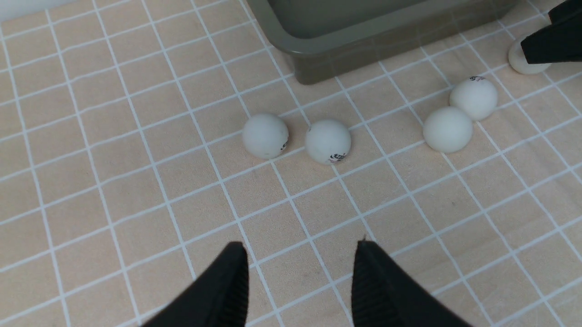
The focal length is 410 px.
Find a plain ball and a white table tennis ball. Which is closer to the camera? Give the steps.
Plain ball: pixel (516, 62), depth ≈ 40.4 cm
White table tennis ball: pixel (328, 139), depth ≈ 33.6 cm
Depths: 33.6 < 40.4
Closer to the camera: white table tennis ball
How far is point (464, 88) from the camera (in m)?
0.363
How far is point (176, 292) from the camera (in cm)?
31.7
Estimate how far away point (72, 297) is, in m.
0.314
